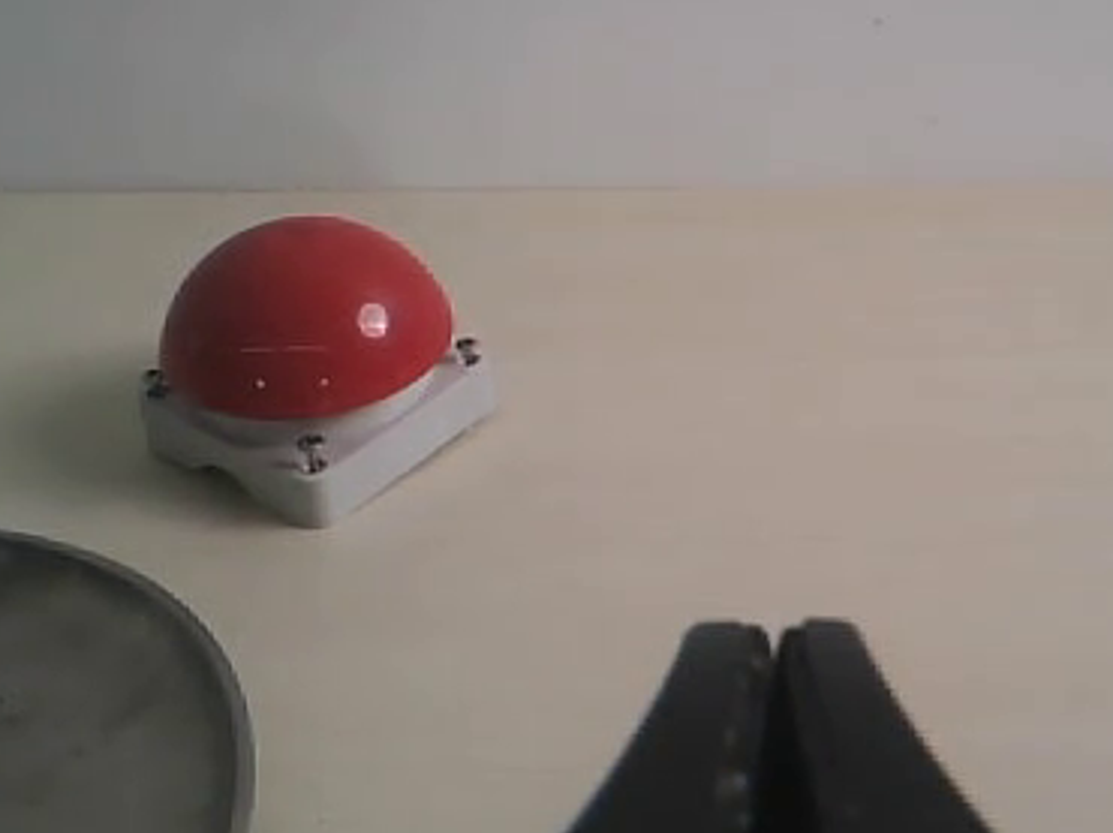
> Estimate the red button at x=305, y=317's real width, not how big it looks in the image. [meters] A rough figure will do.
The red button at x=305, y=317 has a width of 0.08 m.
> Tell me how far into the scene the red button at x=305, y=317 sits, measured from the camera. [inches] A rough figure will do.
Relative to the camera, the red button at x=305, y=317 sits at a depth of 17 in.
